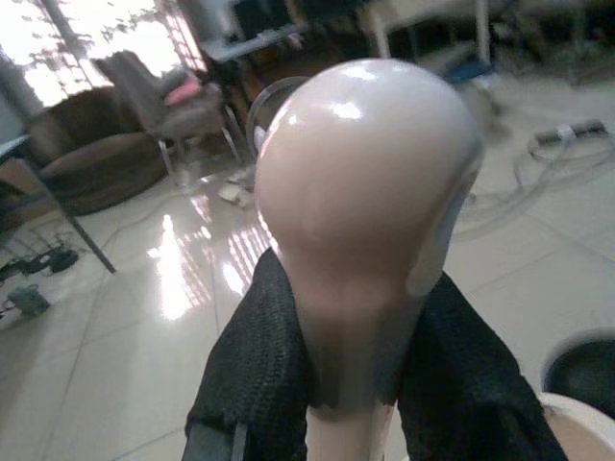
1. If I'm looking through this camera, how far away is the rounded pinkish knob at x=364, y=192?
6.0 centimetres
2. Tell me the distance between the rounded pinkish knob at x=364, y=192 and the surface at x=377, y=61.
3.1 centimetres
3. The surface at x=422, y=355 — depth?
6.8 centimetres
4. From where this photo was taken, how far away is the surface at x=356, y=316?
6.2 centimetres
